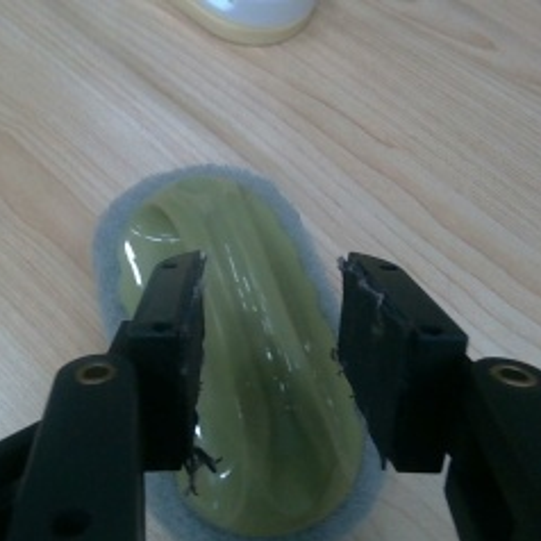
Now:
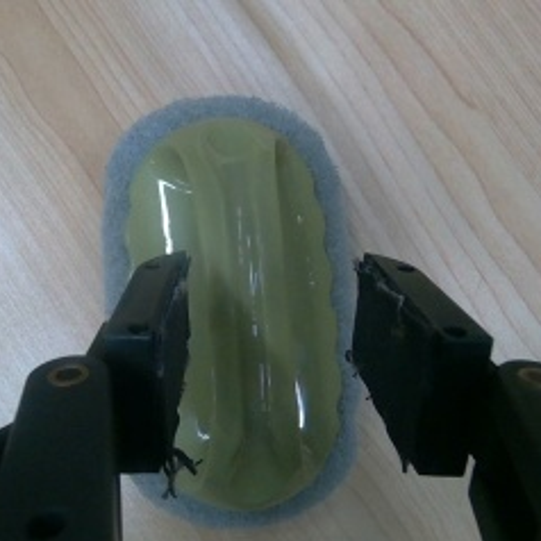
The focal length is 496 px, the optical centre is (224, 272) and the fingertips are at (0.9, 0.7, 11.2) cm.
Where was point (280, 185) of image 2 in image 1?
[254, 220]
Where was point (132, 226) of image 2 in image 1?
[126, 286]
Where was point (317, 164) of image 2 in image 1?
[276, 204]
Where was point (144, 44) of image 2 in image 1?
[106, 149]
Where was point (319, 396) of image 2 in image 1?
[335, 408]
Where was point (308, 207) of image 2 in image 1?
[280, 239]
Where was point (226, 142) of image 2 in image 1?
[199, 188]
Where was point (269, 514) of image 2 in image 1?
out of view
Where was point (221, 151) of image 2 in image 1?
[197, 194]
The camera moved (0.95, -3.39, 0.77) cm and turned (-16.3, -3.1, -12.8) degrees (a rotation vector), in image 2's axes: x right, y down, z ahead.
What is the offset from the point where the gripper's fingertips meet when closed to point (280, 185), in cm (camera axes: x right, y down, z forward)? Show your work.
Match in image 1: (254, 220)
Lens distortion: small
Without the rotation = (254, 220) rotated by (16.3, 3.1, 12.8) degrees = (312, 81)
Shift in y = 81 - 185 = -104 px
Pixels from centre = 81 - 272 = -191 px
Depth = (focal length * move down - pixels from centre * move ahead) / shift = (496 * (-3.39) - (-191) * 0.77) / (-104) = (-1681.44 - (-147.07)) / (-104) = -1534.37 / (-104) = 14.8 cm
Right of the camera = (x - centre x) * depth / focal length = (280 - 224) * 14.8 / 496 = 1.7 cm
Down from the camera = (y - centre y) * depth / focal length = (185 - 272) * 14.8 / 496 = -2.6 cm
Offset = (right, down, depth) - fingertips = (1.7, -2.6, 14.8) - (0.9, 0.7, 11.2) = (0.8, -3.3, 3.6) cm
Is that point where the fingertips would close? no
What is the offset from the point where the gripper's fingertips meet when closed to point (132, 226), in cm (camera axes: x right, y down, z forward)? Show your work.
Match in image 1: (126, 286)
Lens distortion: small
Without the rotation = (126, 286) rotated by (16.3, 3.1, 12.8) degrees = (166, 124)
Shift in y = 124 - 226 = -102 px
Pixels from centre = 124 - 272 = -148 px
Depth = (focal length * move down - pixels from centre * move ahead) / shift = (496 * (-3.39) - (-148) * 0.77) / (-102) = (-1681.44 - (-113.96)) / (-102) = -1567.48 / (-102) = 15.4 cm
Right of the camera = (x - centre x) * depth / focal length = (132 - 224) * 15.4 / 496 = -2.9 cm
Down from the camera = (y - centre y) * depth / focal length = (226 - 272) * 15.4 / 496 = -1.4 cm
Offset = (right, down, depth) - fingertips = (-2.9, -1.4, 15.4) - (0.9, 0.7, 11.2) = (-3.8, -2.1, 4.2) cm
Is that point where the fingertips would close? no
